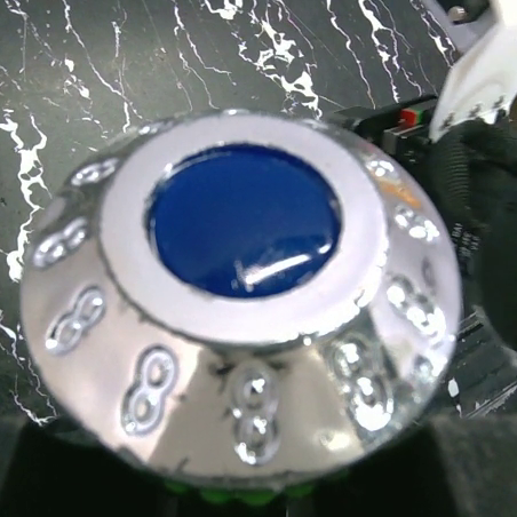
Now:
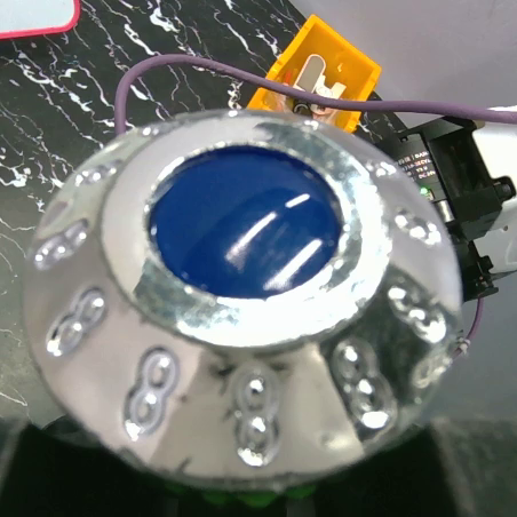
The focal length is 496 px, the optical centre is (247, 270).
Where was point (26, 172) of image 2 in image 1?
[238, 3]
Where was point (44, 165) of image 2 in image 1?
[258, 1]
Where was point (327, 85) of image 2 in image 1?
out of view
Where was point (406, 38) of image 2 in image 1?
out of view
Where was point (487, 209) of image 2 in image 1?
out of view
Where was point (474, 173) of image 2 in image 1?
out of view
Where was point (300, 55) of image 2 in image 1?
out of view
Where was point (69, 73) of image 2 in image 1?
out of view
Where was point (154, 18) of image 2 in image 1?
out of view
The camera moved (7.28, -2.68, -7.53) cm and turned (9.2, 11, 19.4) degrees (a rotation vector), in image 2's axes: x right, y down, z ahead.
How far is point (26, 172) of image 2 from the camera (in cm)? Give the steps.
In image 1: (238, 3)
Lens distortion: small
Corrected for the turn = (238, 3) rotated by (-9.2, -11, -19.4) degrees = (73, 122)
Disparity in y = 122 - 172 = -50 px
Pixels from centre = 122 - 270 = -148 px
Depth = (focal length · move down - pixels from centre · move ahead) / disparity = (496 · (-2.68) - (-148) · (-7.53)) / (-50) = (-1329.28 - 1114.44) / (-50) = -2443.72 / (-50) = 48.9 cm
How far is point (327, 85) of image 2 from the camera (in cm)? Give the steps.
In image 1: out of view, so can't triangulate
Estimated depth ≈ 69.2 cm
